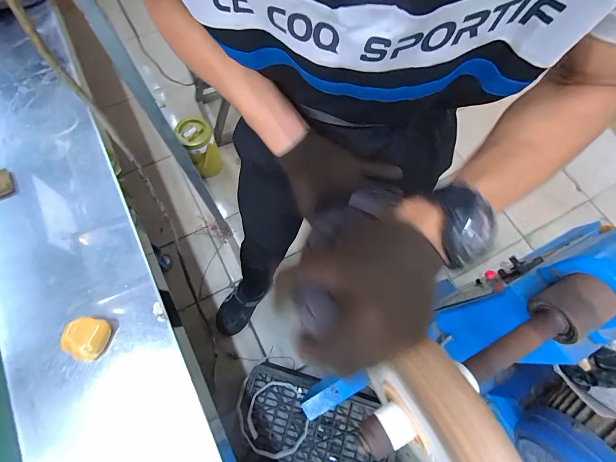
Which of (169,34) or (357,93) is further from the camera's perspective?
(169,34)

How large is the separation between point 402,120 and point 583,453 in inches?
25.63

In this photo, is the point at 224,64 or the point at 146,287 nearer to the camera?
the point at 224,64

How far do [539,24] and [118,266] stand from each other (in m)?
0.60

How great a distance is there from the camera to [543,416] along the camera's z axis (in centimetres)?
62.7

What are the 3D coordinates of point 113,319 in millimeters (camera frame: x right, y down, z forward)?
(-294, 134, 479)

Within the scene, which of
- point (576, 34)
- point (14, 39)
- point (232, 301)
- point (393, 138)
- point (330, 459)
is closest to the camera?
point (576, 34)

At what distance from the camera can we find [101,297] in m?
0.50

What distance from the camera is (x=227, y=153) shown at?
1410mm

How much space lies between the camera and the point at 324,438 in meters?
0.90

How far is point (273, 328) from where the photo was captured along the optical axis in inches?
47.54

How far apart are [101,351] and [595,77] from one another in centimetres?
64.4

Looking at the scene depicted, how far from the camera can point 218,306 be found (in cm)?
120.3

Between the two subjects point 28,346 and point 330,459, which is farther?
point 330,459

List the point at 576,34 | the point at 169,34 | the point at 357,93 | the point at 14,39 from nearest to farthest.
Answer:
the point at 576,34 < the point at 357,93 < the point at 169,34 < the point at 14,39

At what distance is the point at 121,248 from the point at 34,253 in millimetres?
141

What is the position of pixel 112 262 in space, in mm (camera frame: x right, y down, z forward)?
(-327, 53, 529)

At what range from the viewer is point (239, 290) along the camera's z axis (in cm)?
115.1

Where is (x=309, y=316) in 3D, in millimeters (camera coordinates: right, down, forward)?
(1, 61, 226)

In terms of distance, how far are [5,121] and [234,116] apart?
919 mm

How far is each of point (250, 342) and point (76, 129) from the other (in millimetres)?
853

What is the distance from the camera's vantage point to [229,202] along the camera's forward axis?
4.518 feet

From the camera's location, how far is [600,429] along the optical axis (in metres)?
0.55
